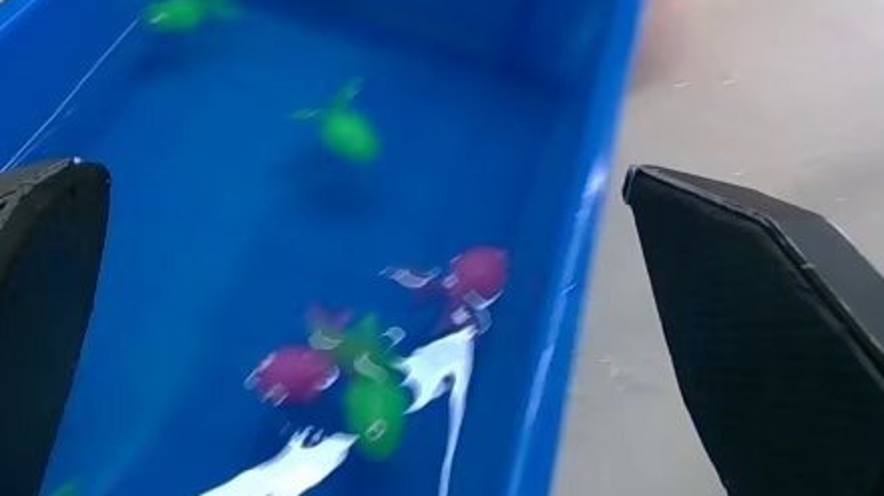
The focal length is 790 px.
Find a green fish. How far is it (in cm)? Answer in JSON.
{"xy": [346, 131], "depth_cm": 30.2}
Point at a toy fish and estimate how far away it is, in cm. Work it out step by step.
Pixel: (298, 372)
Edge pixels: (267, 402), (318, 351)
Size in pixels = sqrt((318 - 267)**2 + (402 - 351)**2) = 72 px
True size ~ 2.1 cm
Depth = focal length * true size / size in pixels = 790 * 2.1 / 72 = 23.0 cm
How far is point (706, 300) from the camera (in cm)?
8.1
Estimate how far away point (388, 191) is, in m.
0.294
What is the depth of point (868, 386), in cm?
5.9
